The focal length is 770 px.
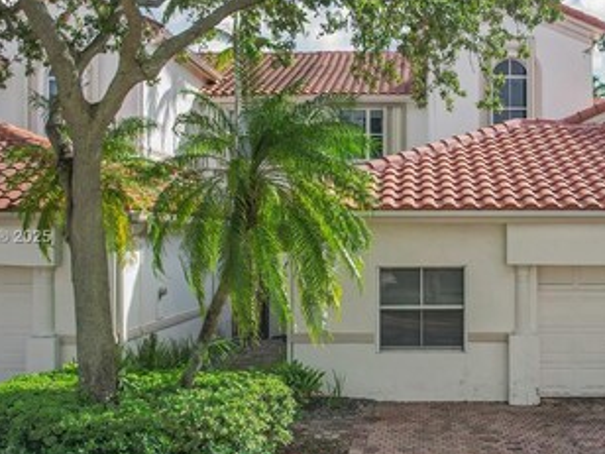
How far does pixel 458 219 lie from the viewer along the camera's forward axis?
462 inches

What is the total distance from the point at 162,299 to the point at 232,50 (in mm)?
7621

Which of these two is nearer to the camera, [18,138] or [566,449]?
[566,449]

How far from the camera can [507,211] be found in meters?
11.4

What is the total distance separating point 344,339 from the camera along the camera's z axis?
12.1 meters

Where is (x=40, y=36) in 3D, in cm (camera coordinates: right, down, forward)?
(-277, -205, 890)

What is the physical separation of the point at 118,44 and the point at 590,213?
6993 mm

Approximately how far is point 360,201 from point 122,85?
3.02 metres

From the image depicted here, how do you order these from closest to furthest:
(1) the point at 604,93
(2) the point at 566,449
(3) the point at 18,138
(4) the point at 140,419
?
(4) the point at 140,419, (2) the point at 566,449, (3) the point at 18,138, (1) the point at 604,93

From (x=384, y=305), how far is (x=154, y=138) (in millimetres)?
9593

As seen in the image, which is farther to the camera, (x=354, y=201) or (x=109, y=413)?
(x=354, y=201)

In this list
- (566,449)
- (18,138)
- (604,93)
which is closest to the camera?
(566,449)

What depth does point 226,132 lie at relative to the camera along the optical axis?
365 inches

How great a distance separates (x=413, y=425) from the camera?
10648mm

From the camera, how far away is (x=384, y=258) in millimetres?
12063

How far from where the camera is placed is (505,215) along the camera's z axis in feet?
37.7

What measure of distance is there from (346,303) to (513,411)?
3.06 m

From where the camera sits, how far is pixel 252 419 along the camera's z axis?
7784mm

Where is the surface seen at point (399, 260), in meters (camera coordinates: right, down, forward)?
(1.53, 0.53, 12.04)

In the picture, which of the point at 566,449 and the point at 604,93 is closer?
the point at 566,449

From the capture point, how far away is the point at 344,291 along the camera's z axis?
12.2 m

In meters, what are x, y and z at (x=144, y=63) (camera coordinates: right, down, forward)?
(-1.64, -1.73, 8.63)

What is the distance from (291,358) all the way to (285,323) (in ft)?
7.53
